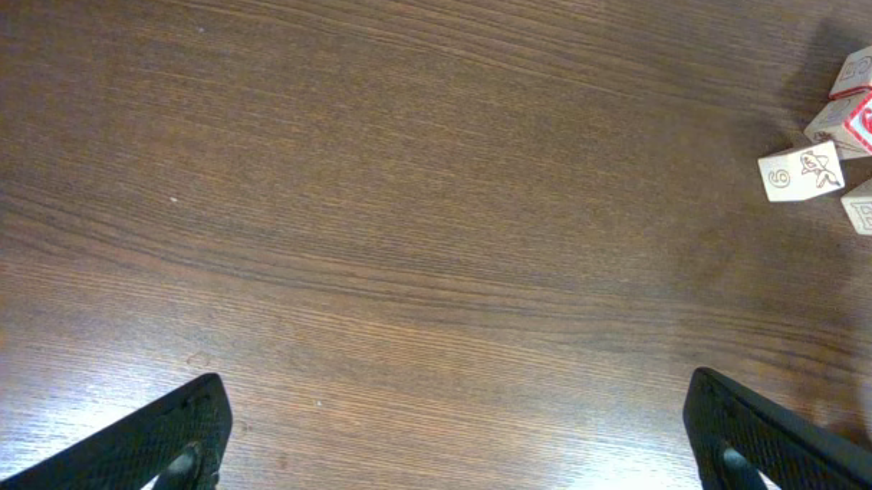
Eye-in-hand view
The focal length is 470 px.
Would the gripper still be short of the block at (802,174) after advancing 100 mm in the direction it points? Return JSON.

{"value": true}

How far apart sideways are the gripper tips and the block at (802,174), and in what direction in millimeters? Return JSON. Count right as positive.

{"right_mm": 213}

